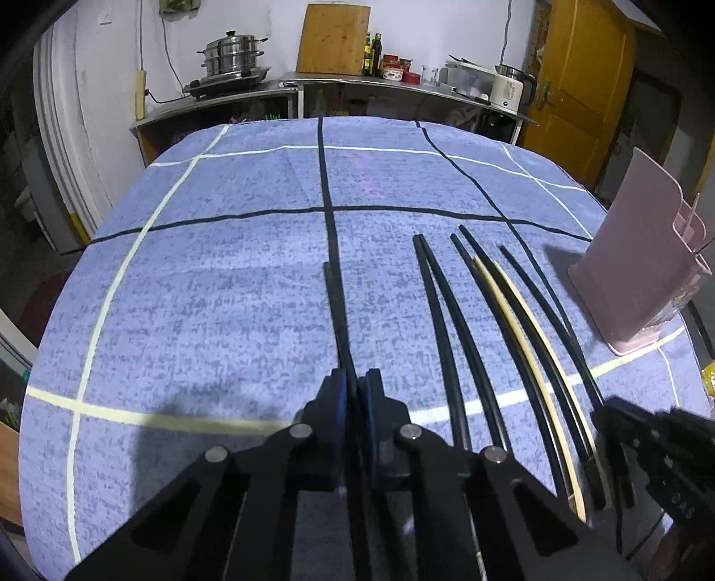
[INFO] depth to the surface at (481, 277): 17.5 cm
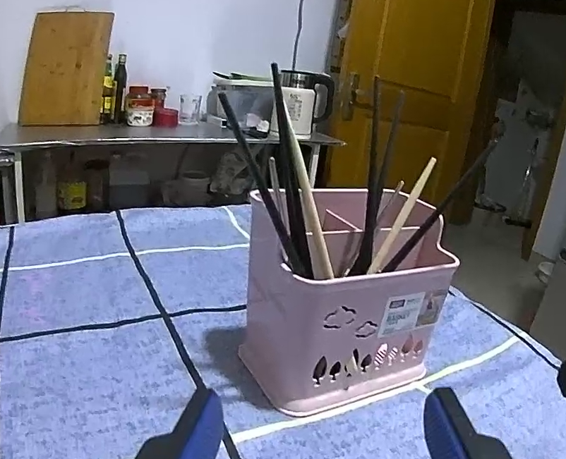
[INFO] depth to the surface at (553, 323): 106.9 cm
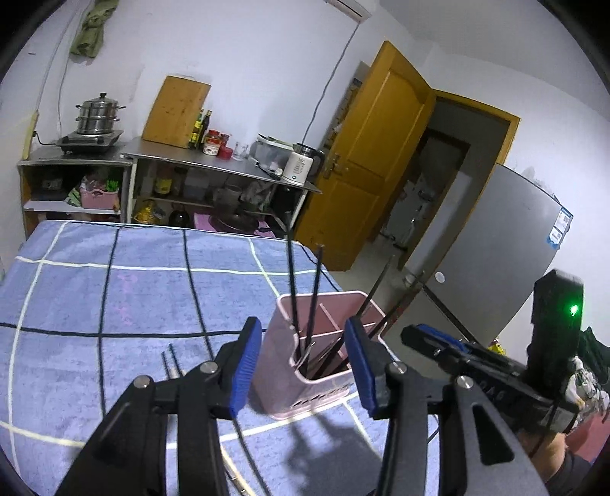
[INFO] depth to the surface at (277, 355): 24.0 cm
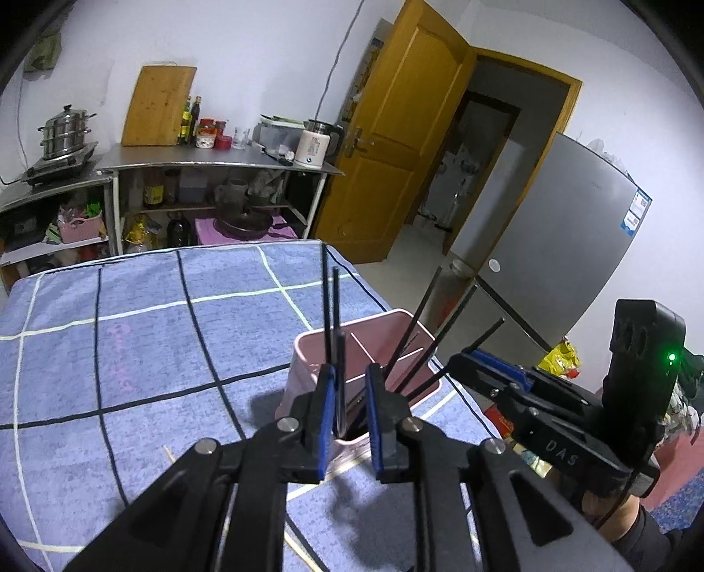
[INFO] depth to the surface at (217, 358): 31.9 cm
